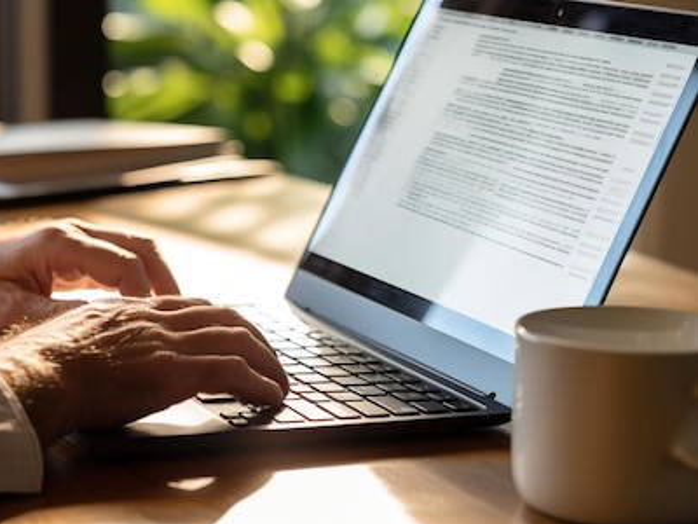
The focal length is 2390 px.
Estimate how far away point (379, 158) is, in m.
1.55
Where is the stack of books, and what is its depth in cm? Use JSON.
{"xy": [51, 161], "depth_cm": 212.3}
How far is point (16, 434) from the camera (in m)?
1.22
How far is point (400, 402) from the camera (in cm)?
133.7
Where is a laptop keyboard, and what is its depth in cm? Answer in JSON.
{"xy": [334, 379], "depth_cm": 138.1}
